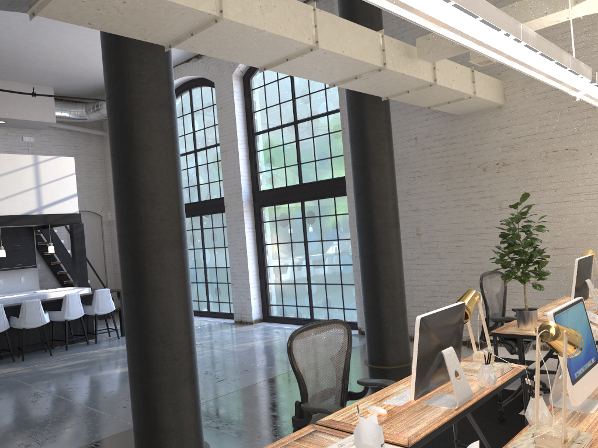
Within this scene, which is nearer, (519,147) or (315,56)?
(315,56)

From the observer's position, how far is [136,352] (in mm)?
3839

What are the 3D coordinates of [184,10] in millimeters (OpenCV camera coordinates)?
(-666, -1293, 3022)

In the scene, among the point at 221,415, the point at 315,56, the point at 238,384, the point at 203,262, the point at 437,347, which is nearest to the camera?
the point at 437,347

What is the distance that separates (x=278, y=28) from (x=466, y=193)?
408 cm

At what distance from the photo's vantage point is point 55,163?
388 inches

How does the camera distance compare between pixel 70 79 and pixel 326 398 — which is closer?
pixel 326 398

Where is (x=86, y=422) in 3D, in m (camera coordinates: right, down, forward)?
(-2.06, 1.84, 5.01)

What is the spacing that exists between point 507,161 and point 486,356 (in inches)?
154

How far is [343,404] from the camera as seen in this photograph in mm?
3367

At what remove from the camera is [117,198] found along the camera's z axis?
153 inches

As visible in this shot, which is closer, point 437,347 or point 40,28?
point 437,347

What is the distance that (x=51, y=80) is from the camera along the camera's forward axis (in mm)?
11329

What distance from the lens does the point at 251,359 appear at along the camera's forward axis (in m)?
7.03

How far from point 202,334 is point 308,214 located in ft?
9.27

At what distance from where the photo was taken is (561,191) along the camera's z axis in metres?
5.96

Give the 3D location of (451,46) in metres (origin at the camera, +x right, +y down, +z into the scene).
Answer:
(1.27, -1.56, 4.33)

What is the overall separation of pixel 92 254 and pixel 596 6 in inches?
479

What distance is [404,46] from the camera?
4692 mm

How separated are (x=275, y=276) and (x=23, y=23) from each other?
6.00m

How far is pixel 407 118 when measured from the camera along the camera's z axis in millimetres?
7282

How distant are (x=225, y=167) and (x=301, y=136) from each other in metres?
1.83

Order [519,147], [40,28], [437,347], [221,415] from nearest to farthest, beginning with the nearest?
[437,347]
[221,415]
[519,147]
[40,28]
